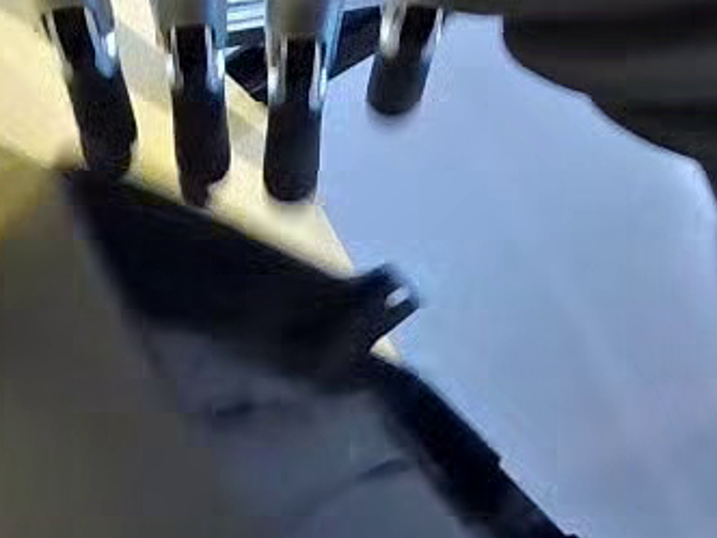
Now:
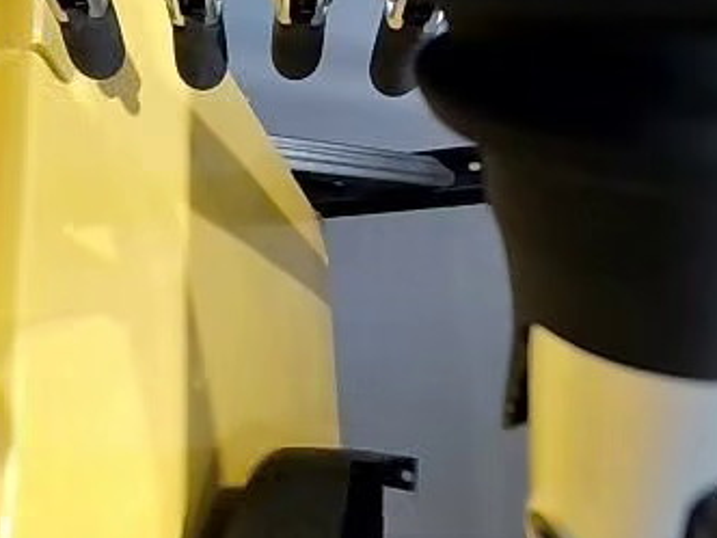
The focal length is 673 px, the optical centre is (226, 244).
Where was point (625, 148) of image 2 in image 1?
on the gripper
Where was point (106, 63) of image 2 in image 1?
moved
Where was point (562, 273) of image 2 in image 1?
on the gripper
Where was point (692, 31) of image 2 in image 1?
on the gripper
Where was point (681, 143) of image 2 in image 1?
on the gripper
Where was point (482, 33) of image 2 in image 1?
on the gripper
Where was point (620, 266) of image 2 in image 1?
on the gripper
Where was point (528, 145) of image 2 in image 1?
on the gripper
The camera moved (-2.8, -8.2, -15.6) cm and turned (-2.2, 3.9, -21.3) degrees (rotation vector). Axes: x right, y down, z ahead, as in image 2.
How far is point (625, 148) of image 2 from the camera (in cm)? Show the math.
Same point in image 1: it moves with the camera, so can't triangulate
Depth ≈ 5.0 cm
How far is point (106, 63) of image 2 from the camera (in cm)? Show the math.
Same point in image 1: it moved, so can't triangulate
Depth ≈ 14.4 cm
